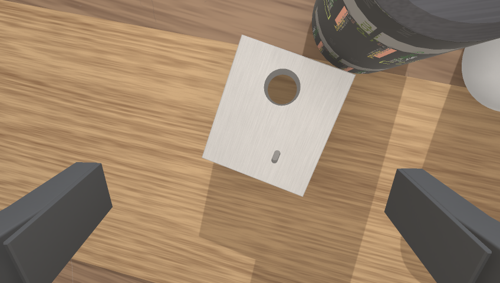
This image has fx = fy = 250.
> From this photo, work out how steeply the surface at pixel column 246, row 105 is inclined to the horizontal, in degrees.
0 degrees
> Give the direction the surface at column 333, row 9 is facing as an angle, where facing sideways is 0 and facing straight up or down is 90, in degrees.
0 degrees
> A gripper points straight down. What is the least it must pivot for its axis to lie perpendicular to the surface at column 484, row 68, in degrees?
84 degrees
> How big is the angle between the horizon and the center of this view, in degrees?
78 degrees
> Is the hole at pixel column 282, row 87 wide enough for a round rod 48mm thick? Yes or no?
No
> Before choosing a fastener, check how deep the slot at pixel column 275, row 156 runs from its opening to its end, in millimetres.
8mm
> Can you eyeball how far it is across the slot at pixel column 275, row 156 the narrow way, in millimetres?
4mm
